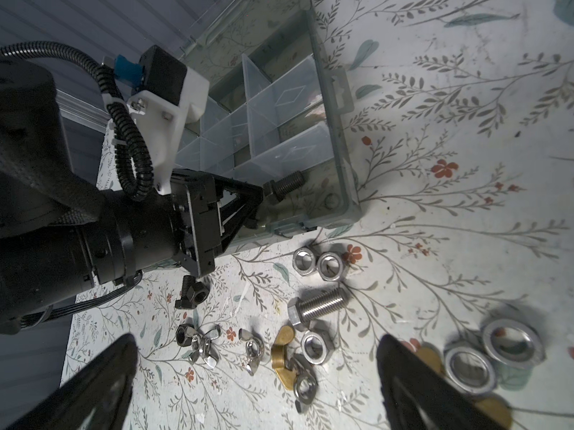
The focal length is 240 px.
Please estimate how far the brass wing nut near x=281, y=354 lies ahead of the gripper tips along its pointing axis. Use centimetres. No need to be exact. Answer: Something like 8cm.
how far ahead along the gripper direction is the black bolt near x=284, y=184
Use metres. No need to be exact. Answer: Close to 0.17m.
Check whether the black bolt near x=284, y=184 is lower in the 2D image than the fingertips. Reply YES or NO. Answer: NO.
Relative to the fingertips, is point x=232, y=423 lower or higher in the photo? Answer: Point x=232, y=423 is lower in the photo.
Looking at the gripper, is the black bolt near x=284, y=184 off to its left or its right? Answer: The answer is right.
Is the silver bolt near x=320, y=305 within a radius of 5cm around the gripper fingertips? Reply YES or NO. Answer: NO
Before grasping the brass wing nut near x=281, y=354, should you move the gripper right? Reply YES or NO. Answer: YES
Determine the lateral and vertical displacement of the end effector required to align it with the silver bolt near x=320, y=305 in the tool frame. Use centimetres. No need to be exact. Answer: It's 6cm right and 7cm down in the gripper's frame.
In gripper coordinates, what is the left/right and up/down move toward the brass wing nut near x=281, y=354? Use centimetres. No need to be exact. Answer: You'd move 2cm right and 12cm down.
